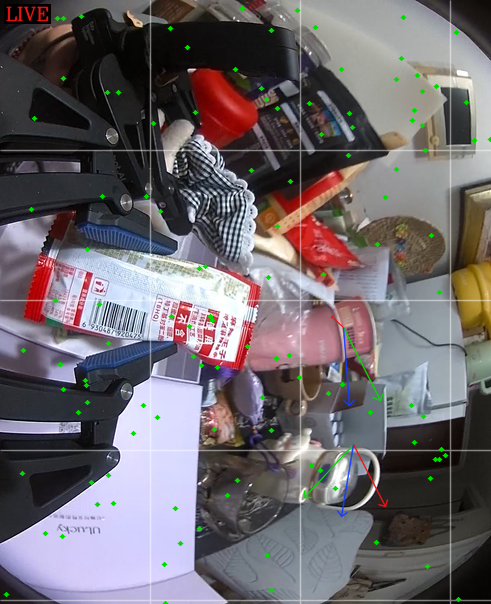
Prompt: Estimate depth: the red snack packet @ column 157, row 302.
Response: 11.2 cm.

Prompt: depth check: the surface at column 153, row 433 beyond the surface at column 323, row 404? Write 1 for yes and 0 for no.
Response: 0

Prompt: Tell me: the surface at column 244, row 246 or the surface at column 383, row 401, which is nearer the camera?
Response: The surface at column 244, row 246.

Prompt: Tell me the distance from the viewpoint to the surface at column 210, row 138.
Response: 21.1 cm.

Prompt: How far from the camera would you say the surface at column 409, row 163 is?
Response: 36.6 cm.

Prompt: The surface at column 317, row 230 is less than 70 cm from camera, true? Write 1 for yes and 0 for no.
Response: 1

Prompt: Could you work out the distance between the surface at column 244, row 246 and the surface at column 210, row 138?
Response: 14.6 cm.

